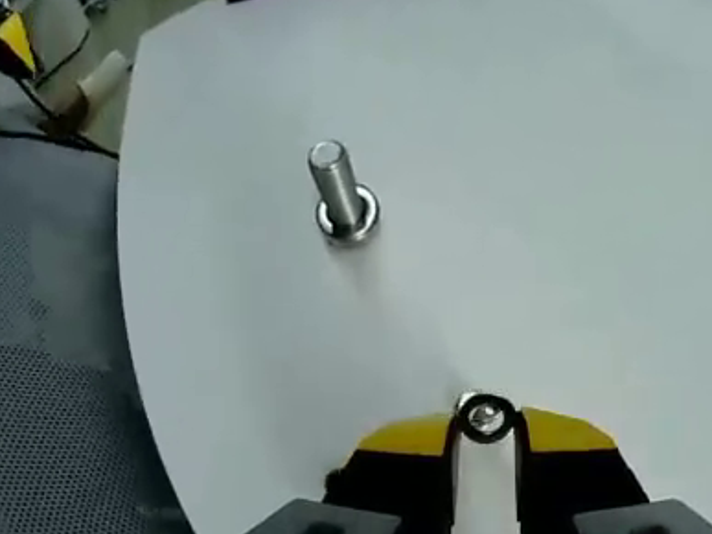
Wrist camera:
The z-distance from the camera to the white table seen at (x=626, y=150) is 22 cm.
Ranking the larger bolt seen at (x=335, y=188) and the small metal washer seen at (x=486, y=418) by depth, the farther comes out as the larger bolt.
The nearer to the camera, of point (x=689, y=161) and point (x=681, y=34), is point (x=689, y=161).
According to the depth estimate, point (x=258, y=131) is 28 cm from the camera.
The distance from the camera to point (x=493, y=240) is 21 cm.
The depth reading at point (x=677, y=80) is 24 cm.
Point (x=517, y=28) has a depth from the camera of 29 cm.
